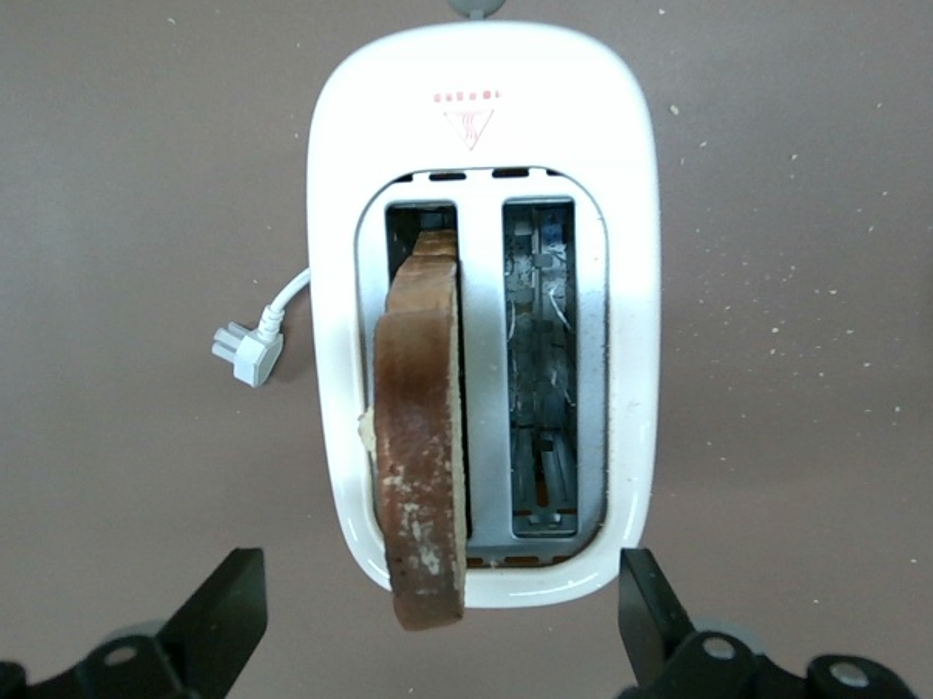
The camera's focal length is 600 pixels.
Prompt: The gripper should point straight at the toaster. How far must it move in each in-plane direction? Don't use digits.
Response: right nine millimetres; up one hundred twenty-eight millimetres

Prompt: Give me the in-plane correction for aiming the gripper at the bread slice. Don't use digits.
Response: left five millimetres; up thirty-five millimetres

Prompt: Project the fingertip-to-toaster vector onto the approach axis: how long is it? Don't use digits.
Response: fifty-one millimetres

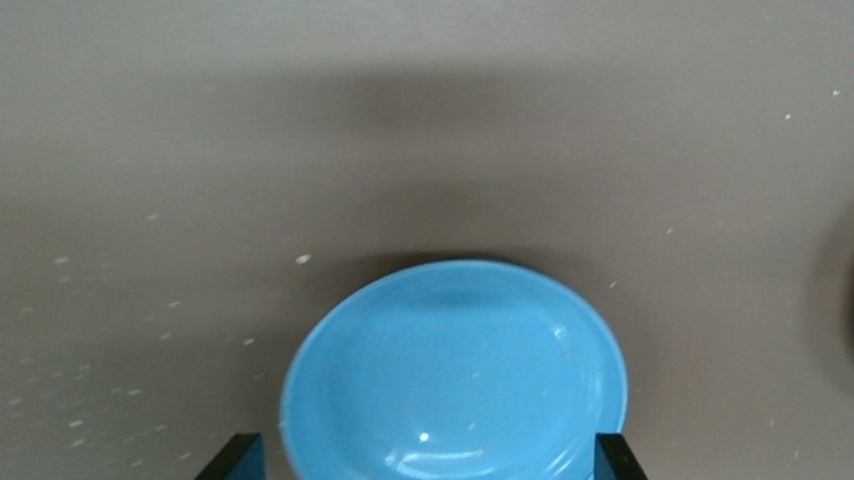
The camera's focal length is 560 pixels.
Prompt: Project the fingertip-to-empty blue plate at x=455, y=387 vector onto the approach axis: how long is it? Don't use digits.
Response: one hundred seventy-four millimetres

